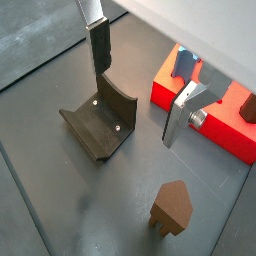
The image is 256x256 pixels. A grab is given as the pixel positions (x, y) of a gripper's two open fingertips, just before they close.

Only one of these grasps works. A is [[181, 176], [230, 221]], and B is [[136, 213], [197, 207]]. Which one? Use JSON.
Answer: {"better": "B", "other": "misses"}

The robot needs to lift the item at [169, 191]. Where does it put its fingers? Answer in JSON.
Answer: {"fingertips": [[153, 184], [190, 235]]}

